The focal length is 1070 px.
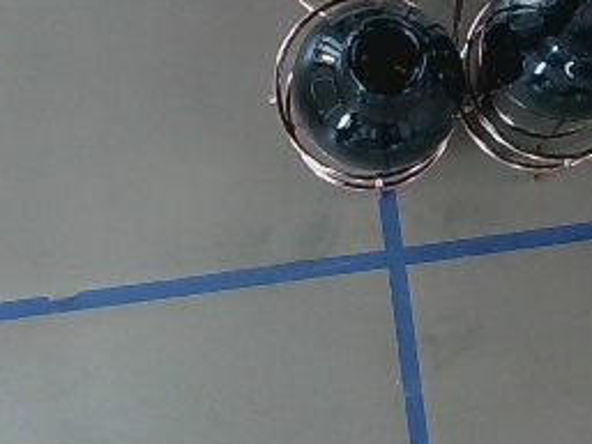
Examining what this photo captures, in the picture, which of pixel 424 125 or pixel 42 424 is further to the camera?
pixel 42 424

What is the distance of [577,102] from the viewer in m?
0.427

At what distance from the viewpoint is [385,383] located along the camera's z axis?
58.4cm

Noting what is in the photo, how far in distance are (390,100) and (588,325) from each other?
0.285 meters

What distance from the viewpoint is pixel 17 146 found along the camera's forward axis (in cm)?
60.6

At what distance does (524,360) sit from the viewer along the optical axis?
57.9 centimetres

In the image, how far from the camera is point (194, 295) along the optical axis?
1.950ft

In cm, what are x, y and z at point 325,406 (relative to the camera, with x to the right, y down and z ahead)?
(1.7, 9.9, 58.6)

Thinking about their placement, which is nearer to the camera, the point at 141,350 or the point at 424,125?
the point at 424,125

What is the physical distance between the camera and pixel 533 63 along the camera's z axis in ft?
1.382

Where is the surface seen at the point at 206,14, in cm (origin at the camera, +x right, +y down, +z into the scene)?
(-5.0, -11.6, 60.2)

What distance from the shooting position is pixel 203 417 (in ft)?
1.937

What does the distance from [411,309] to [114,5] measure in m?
0.237

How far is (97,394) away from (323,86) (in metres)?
0.254

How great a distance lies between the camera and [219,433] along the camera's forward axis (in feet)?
1.934

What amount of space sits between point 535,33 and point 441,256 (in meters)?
0.195

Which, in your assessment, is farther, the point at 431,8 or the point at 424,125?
the point at 431,8

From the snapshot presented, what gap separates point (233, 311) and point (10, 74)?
18.2 centimetres

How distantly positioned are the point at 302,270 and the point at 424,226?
0.071 metres

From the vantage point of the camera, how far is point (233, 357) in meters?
0.591

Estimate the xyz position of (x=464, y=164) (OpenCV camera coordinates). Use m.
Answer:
(0.093, -0.032, 0.586)
